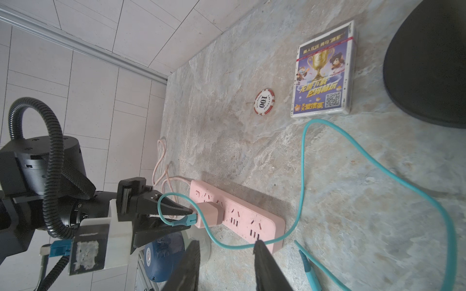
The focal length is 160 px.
Q: To aim at the dark blue grinder at pixel [161, 254], must I shift up or down in what my camera sees?
A: Down
Q: Sideways distance, fingertips to the pink adapter at pixel [209, 214]? In inches, please.
A: 1.1 inches left
Q: How far must the arm move sideways so the gripper is aligned with the dark blue grinder at pixel [161, 254]? In inches, please.
A: 4.4 inches left
Q: Ignoring left-right and up-down, how far ahead of the fingers along the tool axis is the pink adapter at pixel [209, 214]? In inches, please.
A: 5.3 inches
Q: Suppose you drive the end effector forward by 3.1 inches. Would you still come up short of the dark blue grinder at pixel [161, 254]? Answer yes or no.
A: Yes
